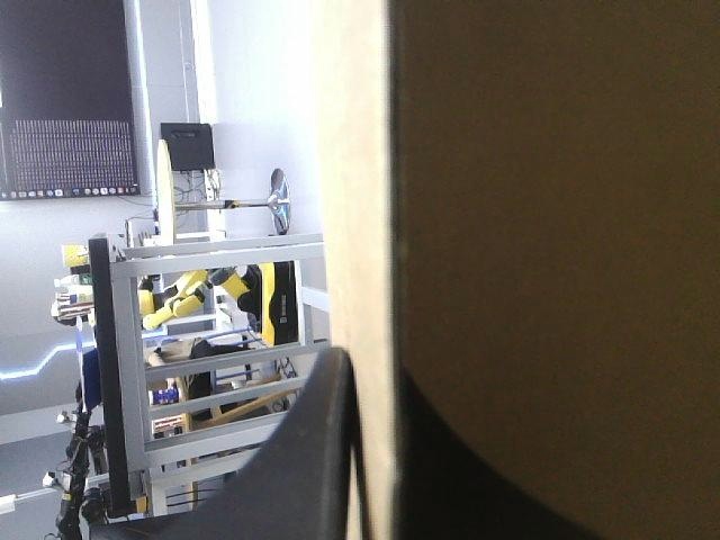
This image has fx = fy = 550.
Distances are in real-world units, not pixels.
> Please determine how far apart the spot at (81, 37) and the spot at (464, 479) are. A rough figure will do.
~478 centimeters
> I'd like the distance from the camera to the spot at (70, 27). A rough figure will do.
~409 centimeters
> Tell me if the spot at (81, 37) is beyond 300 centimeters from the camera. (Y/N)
Y
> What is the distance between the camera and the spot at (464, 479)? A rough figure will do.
~7 centimeters
